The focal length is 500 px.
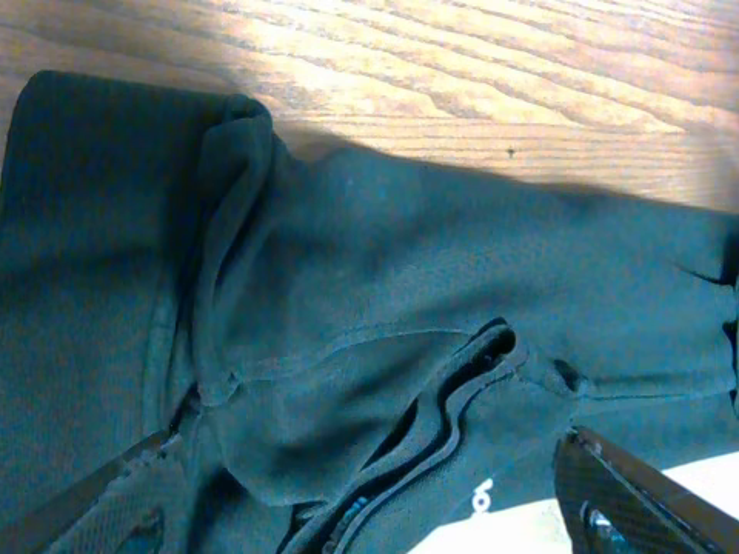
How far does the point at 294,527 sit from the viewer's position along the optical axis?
198mm

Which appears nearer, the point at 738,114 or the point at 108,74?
the point at 108,74

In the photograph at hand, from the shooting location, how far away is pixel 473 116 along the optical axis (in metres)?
0.267

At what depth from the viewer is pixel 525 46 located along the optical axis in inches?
11.32

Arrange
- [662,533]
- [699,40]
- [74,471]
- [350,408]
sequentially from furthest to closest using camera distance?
1. [699,40]
2. [350,408]
3. [74,471]
4. [662,533]

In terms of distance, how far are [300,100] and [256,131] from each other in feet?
0.128

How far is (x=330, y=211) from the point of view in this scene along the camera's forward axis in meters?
0.215

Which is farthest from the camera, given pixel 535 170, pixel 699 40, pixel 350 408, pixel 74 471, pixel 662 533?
pixel 699 40

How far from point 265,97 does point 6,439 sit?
162mm

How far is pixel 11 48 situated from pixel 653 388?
1.188ft

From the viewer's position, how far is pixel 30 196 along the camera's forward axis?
6.82 inches

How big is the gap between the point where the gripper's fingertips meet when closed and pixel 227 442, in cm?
11.4

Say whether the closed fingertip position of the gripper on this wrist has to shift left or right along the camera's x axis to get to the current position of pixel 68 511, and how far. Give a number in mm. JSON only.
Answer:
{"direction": "left", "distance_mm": 38}

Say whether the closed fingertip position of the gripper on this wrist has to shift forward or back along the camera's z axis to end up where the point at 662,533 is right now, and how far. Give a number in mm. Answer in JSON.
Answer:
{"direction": "back", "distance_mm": 32}

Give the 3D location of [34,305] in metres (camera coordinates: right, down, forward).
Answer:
(-0.115, 0.010, 0.172)

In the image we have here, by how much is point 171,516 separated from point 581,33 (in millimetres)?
338

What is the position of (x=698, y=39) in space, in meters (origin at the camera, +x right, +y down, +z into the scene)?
(0.242, -0.175, 0.362)

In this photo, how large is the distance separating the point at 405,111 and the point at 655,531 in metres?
0.219

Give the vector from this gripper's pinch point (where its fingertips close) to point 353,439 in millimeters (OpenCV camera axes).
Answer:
(-7, 34, 114)

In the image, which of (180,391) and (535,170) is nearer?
(180,391)

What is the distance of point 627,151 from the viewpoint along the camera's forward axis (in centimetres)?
32.0

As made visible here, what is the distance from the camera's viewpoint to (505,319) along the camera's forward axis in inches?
9.92

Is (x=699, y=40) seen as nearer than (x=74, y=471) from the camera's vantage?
No

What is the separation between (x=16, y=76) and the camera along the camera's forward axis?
180 mm

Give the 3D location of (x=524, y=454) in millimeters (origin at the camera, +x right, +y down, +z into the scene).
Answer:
(77, 89, 248)

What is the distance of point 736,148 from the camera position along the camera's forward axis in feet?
1.228

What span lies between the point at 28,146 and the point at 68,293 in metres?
0.053
